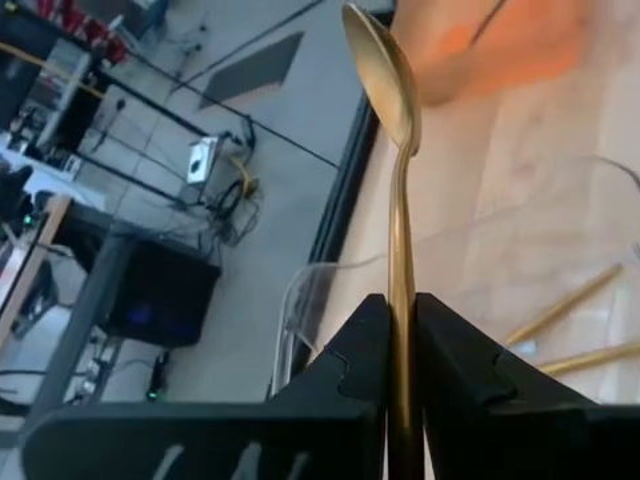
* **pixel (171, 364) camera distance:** 2.52 m.
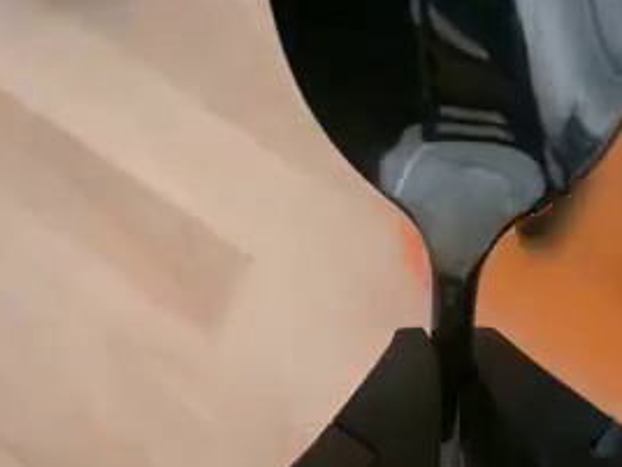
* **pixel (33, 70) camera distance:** 0.35 m.
